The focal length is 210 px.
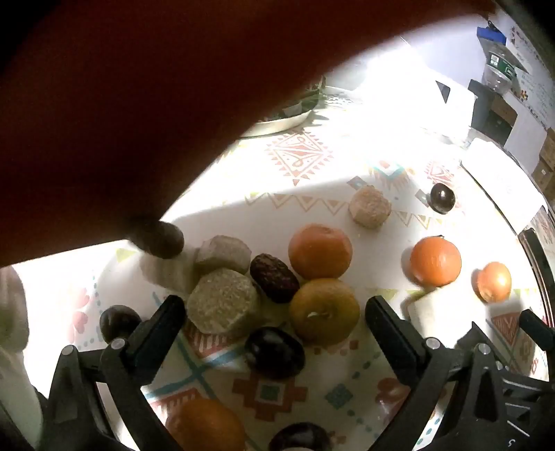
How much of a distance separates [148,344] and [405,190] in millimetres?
223

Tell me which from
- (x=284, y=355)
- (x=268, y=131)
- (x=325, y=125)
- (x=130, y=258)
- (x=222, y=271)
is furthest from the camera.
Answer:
(x=325, y=125)

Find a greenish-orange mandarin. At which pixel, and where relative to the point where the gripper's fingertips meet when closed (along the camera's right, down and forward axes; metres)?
(324, 311), offset (0.021, -0.003, -0.047)

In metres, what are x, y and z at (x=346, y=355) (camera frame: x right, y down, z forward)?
(0.038, 0.065, 0.097)

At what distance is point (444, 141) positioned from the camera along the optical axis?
0.258m

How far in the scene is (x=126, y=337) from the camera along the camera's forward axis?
0.273 ft

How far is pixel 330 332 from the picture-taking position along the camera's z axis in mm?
83

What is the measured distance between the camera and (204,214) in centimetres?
15.5

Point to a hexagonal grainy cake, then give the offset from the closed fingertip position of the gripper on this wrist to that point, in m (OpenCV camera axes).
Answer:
(224,304), offset (-0.023, -0.004, -0.040)

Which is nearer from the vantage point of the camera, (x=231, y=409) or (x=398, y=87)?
(x=231, y=409)

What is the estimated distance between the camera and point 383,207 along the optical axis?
136 millimetres

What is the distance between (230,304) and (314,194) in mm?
113

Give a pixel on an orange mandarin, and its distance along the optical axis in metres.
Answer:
[319, 250], 0.102 metres

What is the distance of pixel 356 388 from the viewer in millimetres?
85

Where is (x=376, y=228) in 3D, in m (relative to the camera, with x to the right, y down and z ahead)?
(0.075, -0.005, 0.147)

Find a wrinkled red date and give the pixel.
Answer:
(274,283)

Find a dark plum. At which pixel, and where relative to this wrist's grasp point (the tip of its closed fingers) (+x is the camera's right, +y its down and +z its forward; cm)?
[442, 198], offset (15.1, -6.8, 1.6)

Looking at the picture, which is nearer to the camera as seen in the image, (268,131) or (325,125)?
(268,131)

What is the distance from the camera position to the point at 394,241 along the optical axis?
14.0cm

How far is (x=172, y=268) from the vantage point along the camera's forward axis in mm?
101

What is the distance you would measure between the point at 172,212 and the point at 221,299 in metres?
0.101

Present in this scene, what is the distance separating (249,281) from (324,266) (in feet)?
0.121
